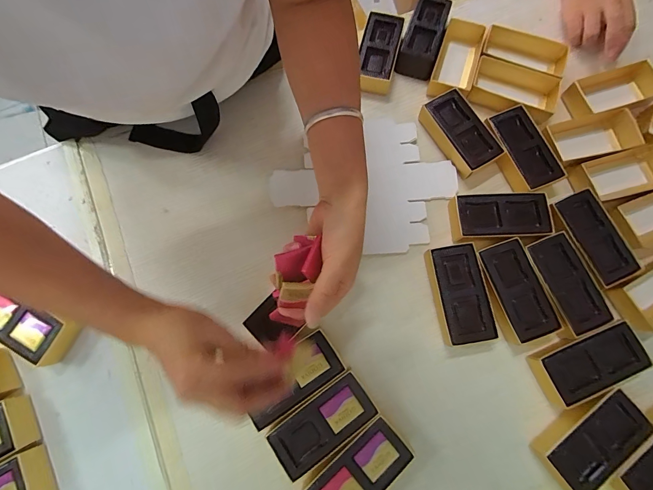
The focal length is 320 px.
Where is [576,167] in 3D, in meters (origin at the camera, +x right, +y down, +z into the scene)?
(0.328, -0.102, 0.400)

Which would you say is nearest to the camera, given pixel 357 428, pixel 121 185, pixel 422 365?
pixel 357 428

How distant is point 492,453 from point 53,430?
50.5 centimetres

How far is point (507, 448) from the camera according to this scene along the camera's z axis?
0.359 metres

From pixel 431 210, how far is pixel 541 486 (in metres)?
0.330

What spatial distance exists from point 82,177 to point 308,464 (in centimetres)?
46.8

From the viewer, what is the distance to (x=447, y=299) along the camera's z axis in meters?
0.370

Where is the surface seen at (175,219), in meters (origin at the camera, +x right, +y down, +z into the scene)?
(-0.204, -0.036, 0.433)

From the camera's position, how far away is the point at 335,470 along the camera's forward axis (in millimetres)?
336

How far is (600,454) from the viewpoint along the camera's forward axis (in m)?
0.323

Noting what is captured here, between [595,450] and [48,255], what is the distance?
0.547 metres

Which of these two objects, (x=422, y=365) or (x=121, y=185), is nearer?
(x=422, y=365)

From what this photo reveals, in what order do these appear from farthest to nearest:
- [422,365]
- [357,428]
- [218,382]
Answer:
[422,365]
[357,428]
[218,382]

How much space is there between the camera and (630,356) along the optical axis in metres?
0.342

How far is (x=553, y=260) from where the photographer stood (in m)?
0.371

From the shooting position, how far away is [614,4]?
0.409 metres

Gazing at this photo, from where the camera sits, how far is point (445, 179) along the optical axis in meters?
0.423

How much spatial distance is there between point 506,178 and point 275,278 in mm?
343

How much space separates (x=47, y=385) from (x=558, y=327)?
0.604 metres

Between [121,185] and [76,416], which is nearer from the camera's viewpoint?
[76,416]

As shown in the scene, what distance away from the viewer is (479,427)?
367 mm

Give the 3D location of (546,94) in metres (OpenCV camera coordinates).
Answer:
(0.321, -0.221, 0.444)

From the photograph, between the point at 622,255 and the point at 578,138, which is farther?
the point at 578,138
